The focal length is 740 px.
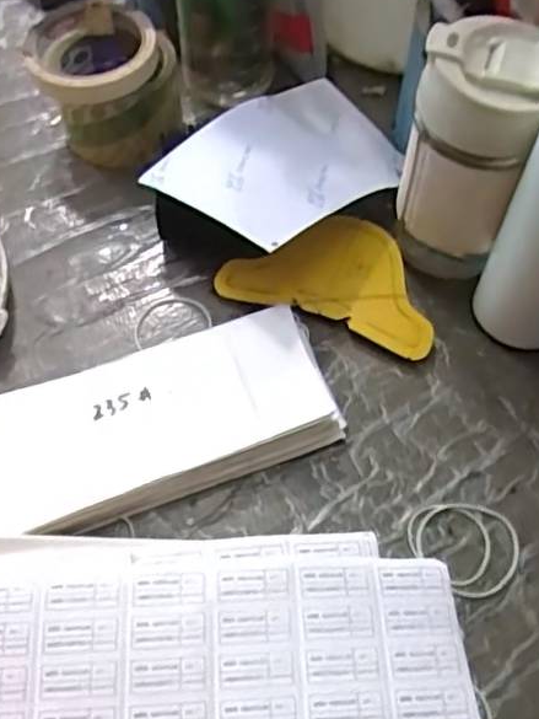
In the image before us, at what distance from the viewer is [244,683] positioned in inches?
14.10

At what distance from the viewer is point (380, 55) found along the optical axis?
0.595 metres

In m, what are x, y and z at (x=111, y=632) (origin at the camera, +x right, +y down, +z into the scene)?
(-0.078, 0.134, 0.365)

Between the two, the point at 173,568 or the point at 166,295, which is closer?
the point at 173,568

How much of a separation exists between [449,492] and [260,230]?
0.627ft

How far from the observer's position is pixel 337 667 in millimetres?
363

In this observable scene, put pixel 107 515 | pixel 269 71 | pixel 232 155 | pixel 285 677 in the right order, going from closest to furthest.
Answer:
pixel 285 677
pixel 107 515
pixel 232 155
pixel 269 71

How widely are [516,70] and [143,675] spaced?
365 mm

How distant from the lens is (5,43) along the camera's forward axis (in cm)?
63.6

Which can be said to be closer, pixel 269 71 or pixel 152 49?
pixel 152 49

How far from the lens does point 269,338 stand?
1.480 feet

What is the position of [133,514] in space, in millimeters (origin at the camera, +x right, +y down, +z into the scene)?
(-78, 88, 422)

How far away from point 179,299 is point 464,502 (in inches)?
8.85

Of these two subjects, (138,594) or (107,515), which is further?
(107,515)

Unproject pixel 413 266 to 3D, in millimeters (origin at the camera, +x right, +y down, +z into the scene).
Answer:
(100, -65, 509)

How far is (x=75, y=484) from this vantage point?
40.7cm

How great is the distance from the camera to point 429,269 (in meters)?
0.509

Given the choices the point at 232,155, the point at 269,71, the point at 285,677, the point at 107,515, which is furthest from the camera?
the point at 269,71

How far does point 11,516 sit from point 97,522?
1.81 inches

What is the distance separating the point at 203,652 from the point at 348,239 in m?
0.282

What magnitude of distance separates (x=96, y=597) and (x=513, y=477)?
0.799 feet

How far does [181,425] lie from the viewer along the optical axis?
0.425 metres

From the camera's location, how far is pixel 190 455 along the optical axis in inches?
16.22
